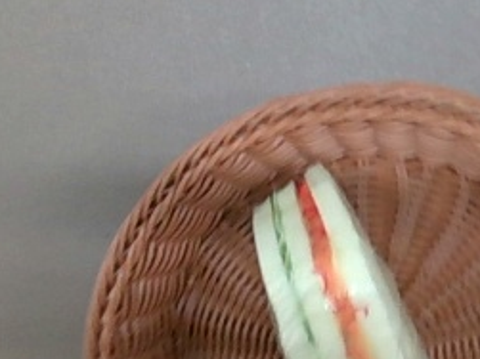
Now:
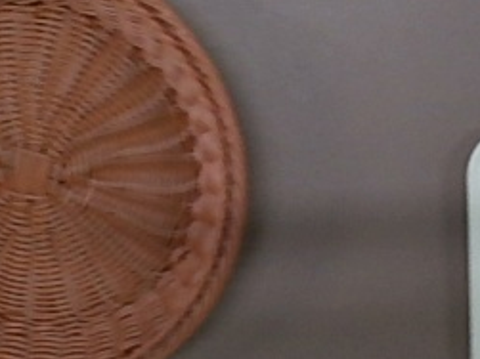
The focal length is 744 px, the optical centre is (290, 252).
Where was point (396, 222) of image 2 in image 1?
out of view
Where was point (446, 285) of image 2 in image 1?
out of view
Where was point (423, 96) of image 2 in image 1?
out of view
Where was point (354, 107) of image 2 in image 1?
out of view
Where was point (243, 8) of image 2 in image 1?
out of view
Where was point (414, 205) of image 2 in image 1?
out of view
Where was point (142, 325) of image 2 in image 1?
out of view
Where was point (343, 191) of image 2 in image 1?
out of view
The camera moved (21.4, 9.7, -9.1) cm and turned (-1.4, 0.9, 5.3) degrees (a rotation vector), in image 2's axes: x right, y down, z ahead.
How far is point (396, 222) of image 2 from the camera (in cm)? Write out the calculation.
Same point in image 1: out of view, so can't triangulate
Depth by eye ≈ 51.6 cm
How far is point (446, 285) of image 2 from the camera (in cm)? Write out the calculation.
Same point in image 1: out of view, so can't triangulate
Depth by eye ≈ 52.6 cm
